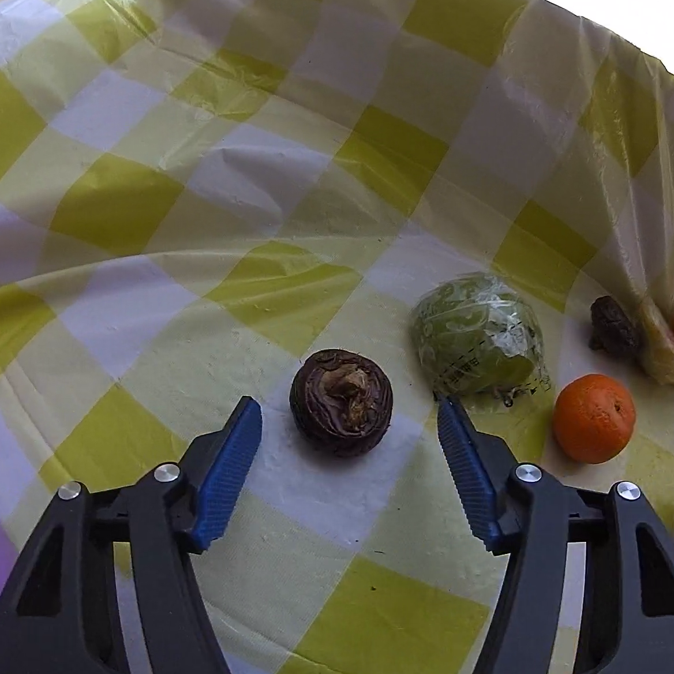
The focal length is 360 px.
The wrinkled dark-brown round fruit is roughly four centimetres across.
